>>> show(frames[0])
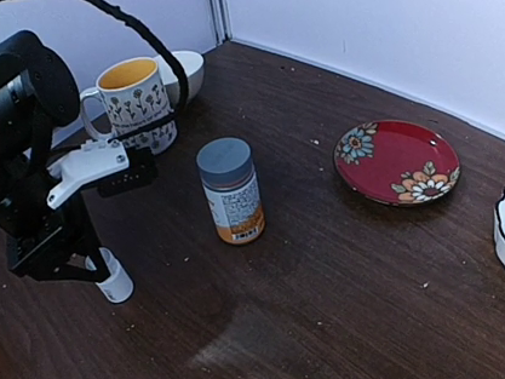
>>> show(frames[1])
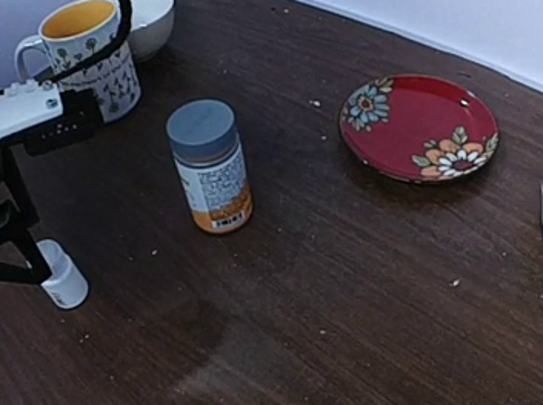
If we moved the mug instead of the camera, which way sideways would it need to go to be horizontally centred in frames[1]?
right
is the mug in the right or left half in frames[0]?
left
